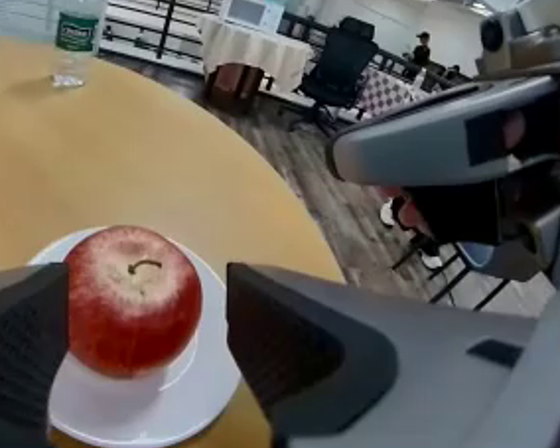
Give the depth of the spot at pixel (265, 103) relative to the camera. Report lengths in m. The spot at pixel (265, 103) sits about 3.082 m away.
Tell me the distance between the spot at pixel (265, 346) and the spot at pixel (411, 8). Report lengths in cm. It comes to 566.5 cm.
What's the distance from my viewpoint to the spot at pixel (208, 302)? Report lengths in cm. Close to 21.7 cm.
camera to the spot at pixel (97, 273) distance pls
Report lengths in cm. I'd say 12.0 cm.
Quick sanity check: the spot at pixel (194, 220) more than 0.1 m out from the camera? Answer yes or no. Yes
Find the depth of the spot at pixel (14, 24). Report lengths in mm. I'd estimate 811 mm.
